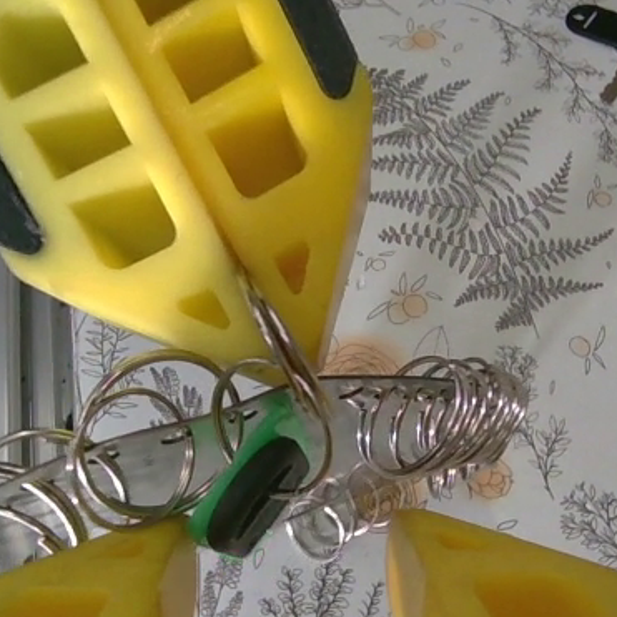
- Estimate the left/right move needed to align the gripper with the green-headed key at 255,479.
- left: 0.2 in
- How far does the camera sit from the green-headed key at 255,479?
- 3.4 in
